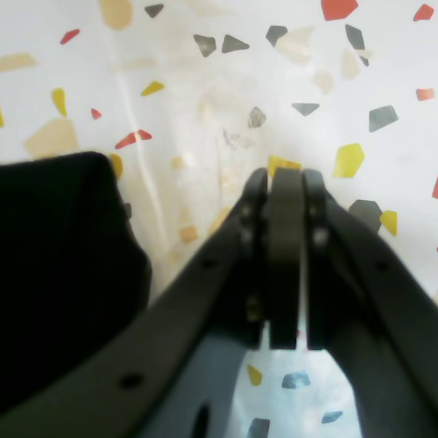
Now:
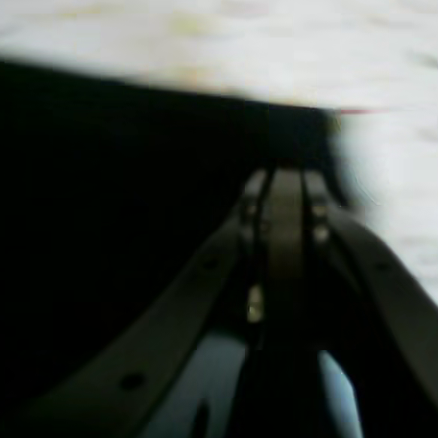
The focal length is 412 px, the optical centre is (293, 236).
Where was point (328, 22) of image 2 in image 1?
[85, 51]
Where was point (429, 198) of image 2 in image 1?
hidden
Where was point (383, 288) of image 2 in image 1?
on the gripper
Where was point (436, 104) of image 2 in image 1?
[249, 113]
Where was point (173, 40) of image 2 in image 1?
out of view
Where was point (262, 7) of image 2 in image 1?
out of view
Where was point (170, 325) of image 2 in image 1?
on the gripper
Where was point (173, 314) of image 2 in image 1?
on the gripper
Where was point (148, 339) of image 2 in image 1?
on the gripper
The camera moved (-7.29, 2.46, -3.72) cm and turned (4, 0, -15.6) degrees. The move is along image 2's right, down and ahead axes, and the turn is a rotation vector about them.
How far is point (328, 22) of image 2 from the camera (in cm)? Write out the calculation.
Match in image 1: (85, 51)
Lens distortion: small
With the camera's turn undone = (85, 51) rotated by (-4, 0, 15.6) degrees = (143, 37)
Parallax in x = 143 - 328 = -185 px
Pixels from centre = 143 - 293 = -150 px
Depth = (focal length * move right - pixels from centre * move ahead) / parallax = (412 * (-7.29) - (-150) * (-3.72)) / (-185) = (-3003.48 - 558) / (-185) = -3561.48 / (-185) = 19.3 cm
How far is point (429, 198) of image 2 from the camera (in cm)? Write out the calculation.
Match in image 1: hidden, so can't triangulate
Depth by eye: about 19.5 cm
